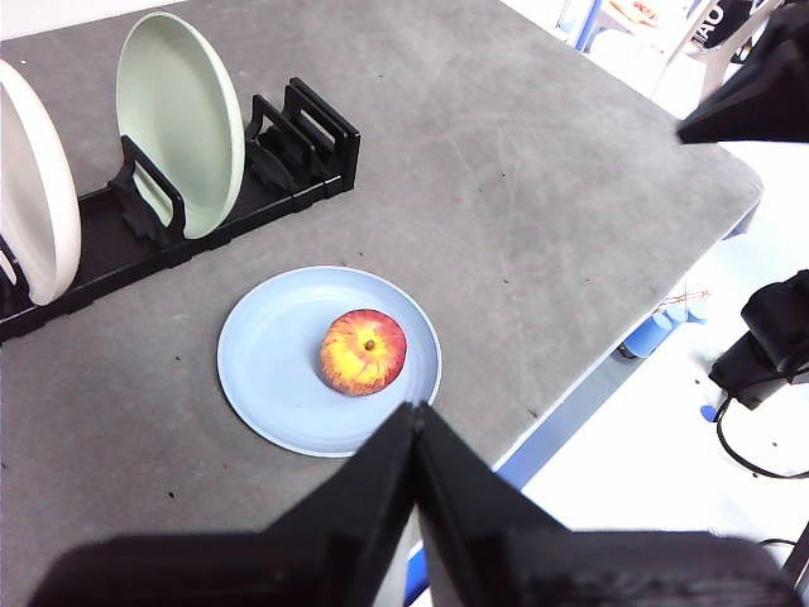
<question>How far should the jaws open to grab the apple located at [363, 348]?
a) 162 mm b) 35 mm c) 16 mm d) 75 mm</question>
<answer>d)</answer>
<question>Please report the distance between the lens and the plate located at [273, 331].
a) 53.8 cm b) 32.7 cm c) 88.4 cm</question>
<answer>a)</answer>
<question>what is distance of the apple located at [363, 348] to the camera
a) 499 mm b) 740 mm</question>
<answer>a)</answer>
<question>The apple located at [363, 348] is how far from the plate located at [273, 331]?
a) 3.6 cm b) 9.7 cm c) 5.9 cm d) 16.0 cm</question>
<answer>b)</answer>
